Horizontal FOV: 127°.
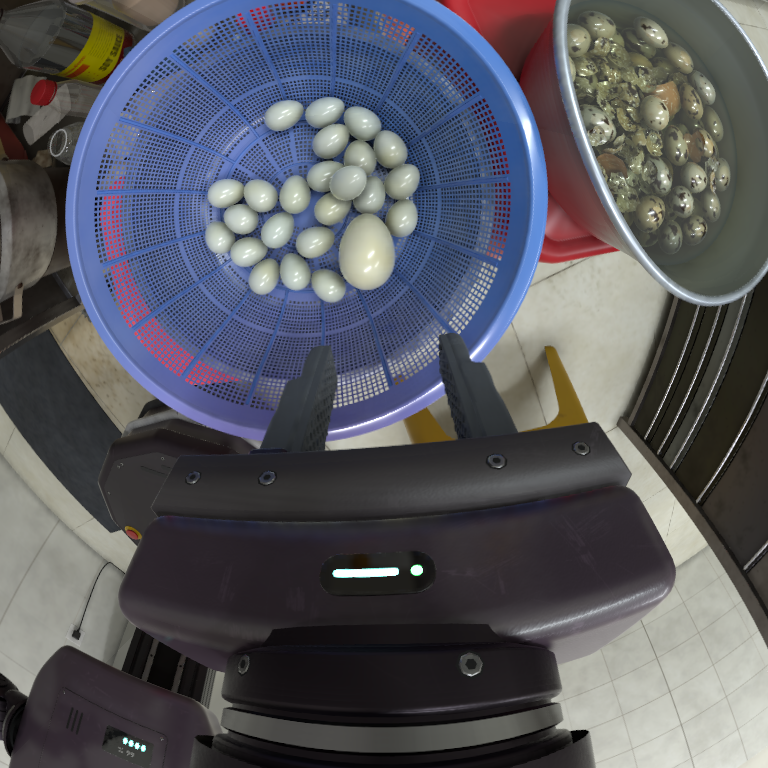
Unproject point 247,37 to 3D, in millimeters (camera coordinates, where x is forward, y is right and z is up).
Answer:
(118, -80, 204)

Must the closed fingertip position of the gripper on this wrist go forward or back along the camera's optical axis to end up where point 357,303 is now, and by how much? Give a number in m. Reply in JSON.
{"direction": "forward", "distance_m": 0.107}

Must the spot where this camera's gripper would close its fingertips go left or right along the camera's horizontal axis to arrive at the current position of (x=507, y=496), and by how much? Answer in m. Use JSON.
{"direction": "right", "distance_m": 0.023}

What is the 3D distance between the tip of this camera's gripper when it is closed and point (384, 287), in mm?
128

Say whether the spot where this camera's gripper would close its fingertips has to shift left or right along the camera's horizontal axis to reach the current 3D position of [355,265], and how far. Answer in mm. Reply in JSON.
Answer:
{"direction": "left", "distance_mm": 21}

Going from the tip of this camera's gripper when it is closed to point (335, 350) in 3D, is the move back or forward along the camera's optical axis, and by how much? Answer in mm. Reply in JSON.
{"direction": "forward", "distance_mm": 89}

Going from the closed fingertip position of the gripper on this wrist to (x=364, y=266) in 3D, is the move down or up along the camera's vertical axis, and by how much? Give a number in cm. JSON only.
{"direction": "up", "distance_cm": 6.7}

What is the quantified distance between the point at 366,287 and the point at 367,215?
0.052m

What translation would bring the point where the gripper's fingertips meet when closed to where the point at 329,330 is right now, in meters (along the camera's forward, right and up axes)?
(0.114, -0.046, 0.031)

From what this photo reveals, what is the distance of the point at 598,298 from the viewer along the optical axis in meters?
0.645

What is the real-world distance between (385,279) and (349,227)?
0.045m

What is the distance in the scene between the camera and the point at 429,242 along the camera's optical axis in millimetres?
236

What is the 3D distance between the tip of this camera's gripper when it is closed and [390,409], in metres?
0.050

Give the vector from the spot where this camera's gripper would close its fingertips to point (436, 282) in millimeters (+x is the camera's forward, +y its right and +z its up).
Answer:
(62, 34, 56)

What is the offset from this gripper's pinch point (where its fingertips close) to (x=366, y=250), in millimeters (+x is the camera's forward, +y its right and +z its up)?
(56, -13, 77)

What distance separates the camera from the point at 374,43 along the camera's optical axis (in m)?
0.136

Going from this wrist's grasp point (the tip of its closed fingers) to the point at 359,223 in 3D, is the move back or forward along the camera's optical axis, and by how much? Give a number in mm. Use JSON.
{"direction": "forward", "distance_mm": 57}

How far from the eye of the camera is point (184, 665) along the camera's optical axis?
404mm

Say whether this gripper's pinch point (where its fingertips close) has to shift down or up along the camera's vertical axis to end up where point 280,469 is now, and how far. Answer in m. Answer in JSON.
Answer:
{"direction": "down", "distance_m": 0.032}

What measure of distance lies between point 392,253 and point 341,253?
0.036m
